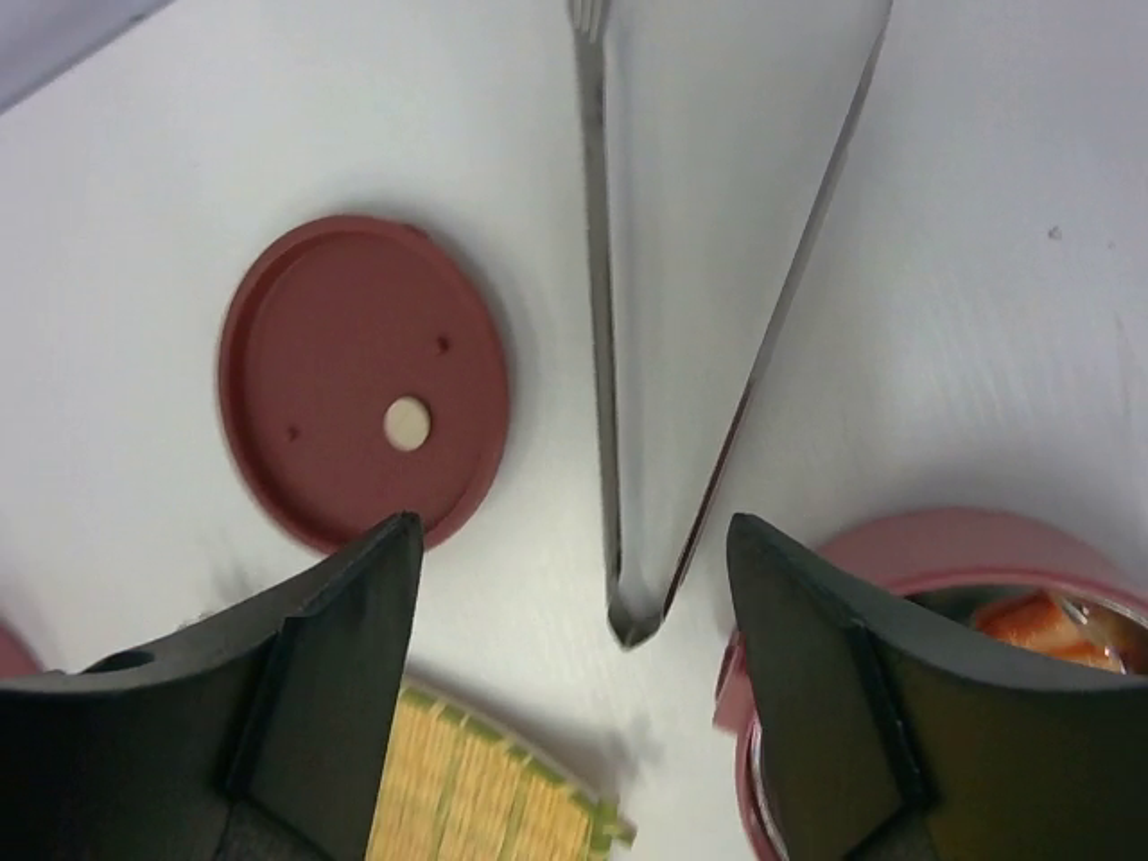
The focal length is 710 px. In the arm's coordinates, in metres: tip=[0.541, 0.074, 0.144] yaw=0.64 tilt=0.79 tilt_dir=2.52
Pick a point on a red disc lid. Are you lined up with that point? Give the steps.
Red disc lid: at (365, 390)
Going straight down, the gripper lands at: (674, 449)
Error right in the image ≈ -0.132 m
Error up in the image ≈ 0.021 m
Image right, in the arm's axes = (cos(yaw), sin(yaw)) = (cos(0.64), sin(0.64)) = (0.802, 0.597)
Image up, in the arm's axes = (-sin(yaw), cos(yaw)) = (-0.597, 0.802)
Move = error right × image right + error up × image up = -0.132 × (0.802, 0.597) + 0.021 × (-0.597, 0.802) = (-0.118, -0.062) m
Goal = tip + move = (0.541, 0.074) + (-0.118, -0.062) = (0.423, 0.012) m
Distance to move = √((-0.118)² + (-0.062)²) = 0.133 m
Lined up (within 0.02 m)? 0.133 ≥ 0.02, so no
